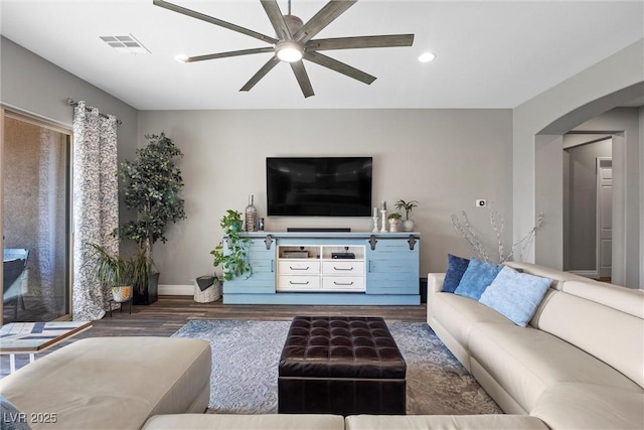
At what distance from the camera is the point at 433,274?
292 cm

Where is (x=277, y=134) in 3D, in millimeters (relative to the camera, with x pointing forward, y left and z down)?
(4168, 674, -1211)

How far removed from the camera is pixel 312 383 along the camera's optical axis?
5.06 feet

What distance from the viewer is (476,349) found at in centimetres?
188

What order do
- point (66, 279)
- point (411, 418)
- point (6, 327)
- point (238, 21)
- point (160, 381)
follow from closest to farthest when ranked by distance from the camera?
point (411, 418)
point (160, 381)
point (6, 327)
point (238, 21)
point (66, 279)

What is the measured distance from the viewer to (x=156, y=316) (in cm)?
331

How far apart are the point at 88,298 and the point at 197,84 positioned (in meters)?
2.79

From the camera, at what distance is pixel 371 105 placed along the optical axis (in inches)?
157

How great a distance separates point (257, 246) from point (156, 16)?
2546 mm

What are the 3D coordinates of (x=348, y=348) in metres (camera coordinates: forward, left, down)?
(1.68, -0.16, 0.81)

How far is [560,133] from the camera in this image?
11.9 feet

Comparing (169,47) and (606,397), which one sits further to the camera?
(169,47)

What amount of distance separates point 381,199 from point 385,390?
2.93m

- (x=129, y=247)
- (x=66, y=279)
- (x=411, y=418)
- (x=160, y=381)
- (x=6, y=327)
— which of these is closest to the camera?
(x=411, y=418)

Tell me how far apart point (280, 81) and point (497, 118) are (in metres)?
3.22

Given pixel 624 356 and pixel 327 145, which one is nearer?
pixel 624 356

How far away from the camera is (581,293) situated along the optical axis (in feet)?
6.20

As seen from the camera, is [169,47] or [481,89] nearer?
[169,47]

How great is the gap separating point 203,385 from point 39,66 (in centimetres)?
344

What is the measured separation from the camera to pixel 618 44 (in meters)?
2.47

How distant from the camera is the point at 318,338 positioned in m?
1.81

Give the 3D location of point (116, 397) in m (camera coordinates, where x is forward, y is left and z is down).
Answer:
(1.13, 0.84, 0.74)

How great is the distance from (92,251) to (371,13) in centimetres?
380
